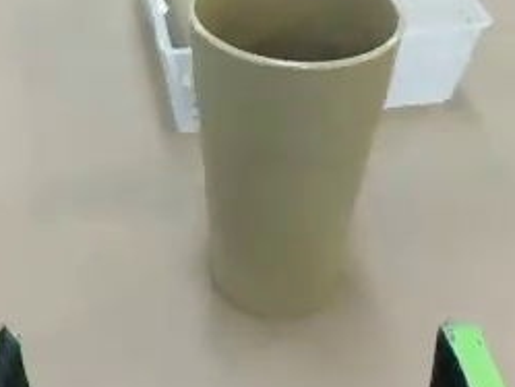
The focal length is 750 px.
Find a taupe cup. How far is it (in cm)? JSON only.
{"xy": [274, 214], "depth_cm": 31.2}
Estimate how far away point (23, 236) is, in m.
0.404
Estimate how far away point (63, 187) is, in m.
0.436
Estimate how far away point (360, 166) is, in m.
0.309
